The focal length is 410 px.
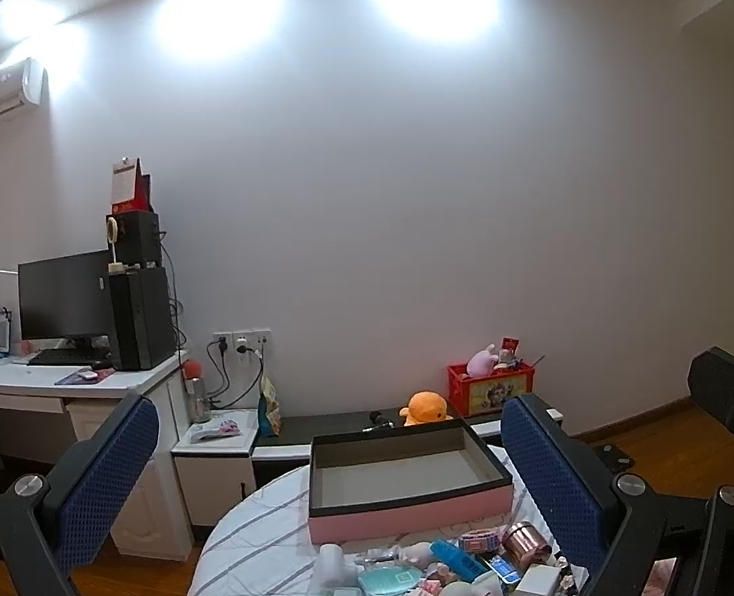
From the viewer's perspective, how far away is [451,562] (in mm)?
385

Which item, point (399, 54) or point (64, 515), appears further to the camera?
point (399, 54)

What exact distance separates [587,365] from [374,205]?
4.247ft

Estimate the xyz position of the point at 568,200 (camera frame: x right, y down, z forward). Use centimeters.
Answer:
(95.5, -44.0, 174.9)

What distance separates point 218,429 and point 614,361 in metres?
1.88

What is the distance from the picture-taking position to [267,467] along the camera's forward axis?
134.7 centimetres

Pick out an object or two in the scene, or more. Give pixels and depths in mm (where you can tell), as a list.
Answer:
- open pink box (407, 496)
- copper-coloured cup (525, 540): 399 mm
- white charger (538, 585): 334 mm
- blue tube (461, 560): 384 mm
- desk (11, 375): 1190 mm
- teal tin (390, 587): 359 mm

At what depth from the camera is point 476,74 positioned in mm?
1653

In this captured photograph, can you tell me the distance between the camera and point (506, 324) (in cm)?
176.9

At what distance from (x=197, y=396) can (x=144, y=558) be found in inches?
28.49

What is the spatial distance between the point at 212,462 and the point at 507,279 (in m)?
1.40

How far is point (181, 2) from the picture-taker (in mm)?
1480

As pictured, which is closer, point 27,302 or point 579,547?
point 579,547

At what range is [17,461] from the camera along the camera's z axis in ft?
5.34

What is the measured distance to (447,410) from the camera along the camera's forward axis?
1623mm

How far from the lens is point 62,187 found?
151.5cm

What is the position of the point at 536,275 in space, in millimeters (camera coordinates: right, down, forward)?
(765, -95, 1764)

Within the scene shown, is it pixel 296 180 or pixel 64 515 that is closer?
pixel 64 515
